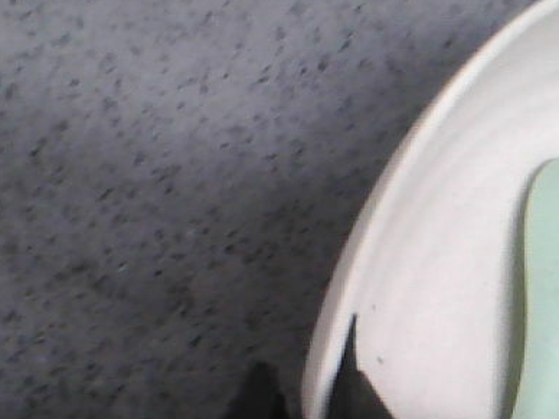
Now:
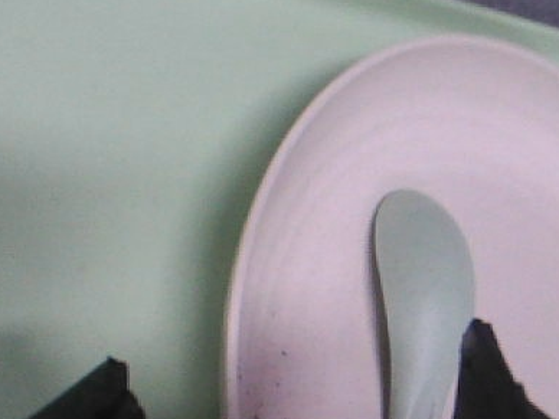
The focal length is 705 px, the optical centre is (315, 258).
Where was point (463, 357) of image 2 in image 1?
on the gripper
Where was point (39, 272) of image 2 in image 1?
out of view
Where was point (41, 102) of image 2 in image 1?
out of view
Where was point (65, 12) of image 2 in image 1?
out of view
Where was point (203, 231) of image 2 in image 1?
out of view
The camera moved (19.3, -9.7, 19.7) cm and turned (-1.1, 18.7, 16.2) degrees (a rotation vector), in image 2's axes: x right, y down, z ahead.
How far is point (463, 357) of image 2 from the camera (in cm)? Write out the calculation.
Same point in image 1: it moves with the camera, so can't triangulate
Depth by eye ~ 12.0 cm
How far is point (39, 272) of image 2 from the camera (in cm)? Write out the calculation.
Same point in image 1: out of view, so can't triangulate
Depth by eye ~ 16.4 cm
